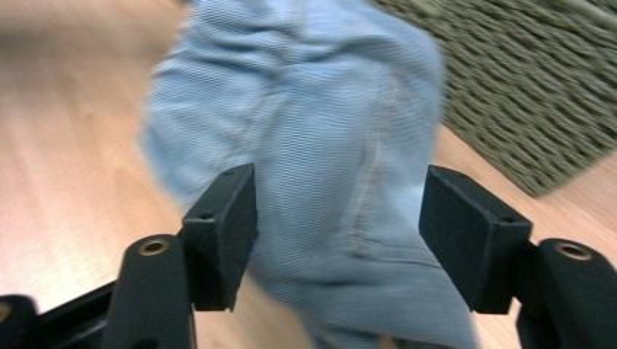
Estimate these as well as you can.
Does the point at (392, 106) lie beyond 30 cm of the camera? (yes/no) no
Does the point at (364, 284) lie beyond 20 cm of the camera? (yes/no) no
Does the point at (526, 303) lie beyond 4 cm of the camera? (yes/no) yes
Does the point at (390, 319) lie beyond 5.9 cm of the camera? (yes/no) yes
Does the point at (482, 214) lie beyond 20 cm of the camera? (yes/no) no
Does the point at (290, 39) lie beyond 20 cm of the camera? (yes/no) no
